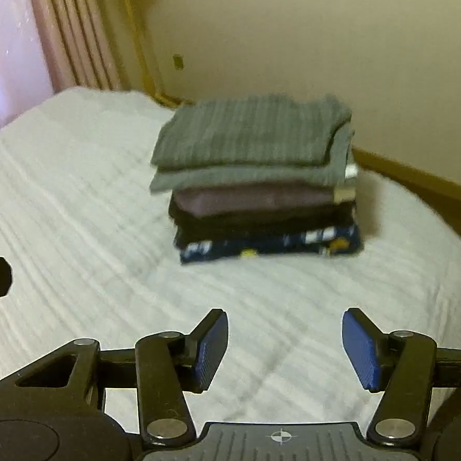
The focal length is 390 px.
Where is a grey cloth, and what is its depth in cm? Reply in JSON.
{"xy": [254, 130], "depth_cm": 58.2}
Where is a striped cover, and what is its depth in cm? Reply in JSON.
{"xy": [54, 195], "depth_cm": 77.0}
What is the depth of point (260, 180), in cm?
53.8
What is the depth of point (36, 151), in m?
0.929
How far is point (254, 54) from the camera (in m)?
1.793
